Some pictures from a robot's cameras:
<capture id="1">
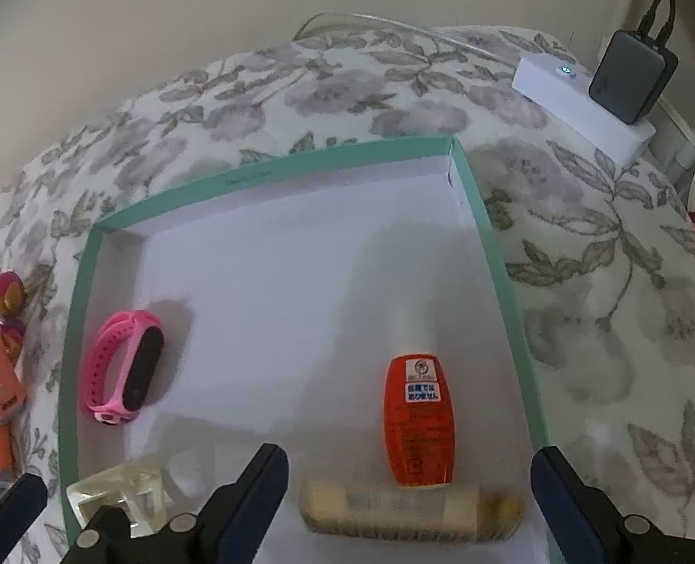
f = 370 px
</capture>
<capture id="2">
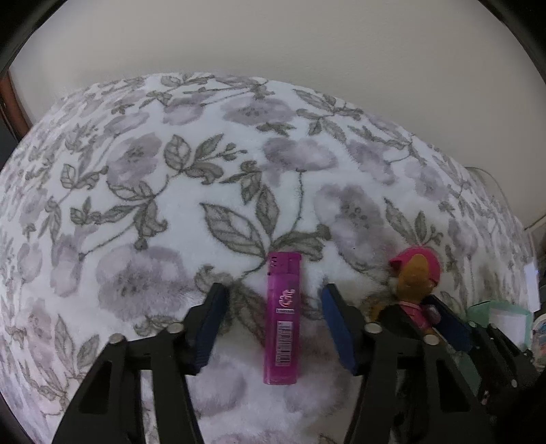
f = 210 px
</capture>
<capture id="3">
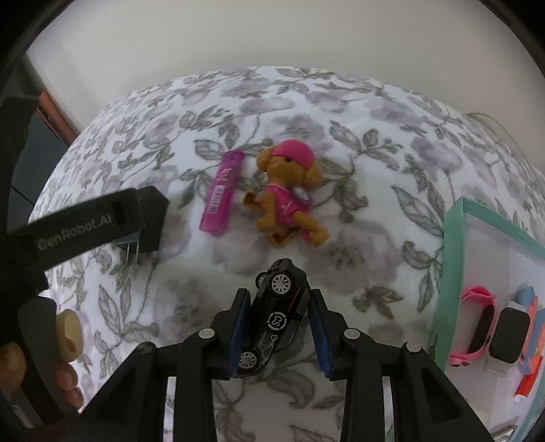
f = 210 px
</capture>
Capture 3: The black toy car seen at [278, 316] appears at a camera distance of 98 millimeters.
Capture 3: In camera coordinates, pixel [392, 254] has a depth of 134 millimeters.
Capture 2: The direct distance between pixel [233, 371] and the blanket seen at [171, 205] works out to 121 millimeters.
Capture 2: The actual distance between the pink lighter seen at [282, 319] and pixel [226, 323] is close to 34 millimeters.
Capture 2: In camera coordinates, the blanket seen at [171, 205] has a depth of 143 millimeters.
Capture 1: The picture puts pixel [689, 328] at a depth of 147 millimeters.
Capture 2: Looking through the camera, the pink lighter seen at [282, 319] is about 110 millimeters away.
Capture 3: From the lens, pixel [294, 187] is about 135 millimeters away.
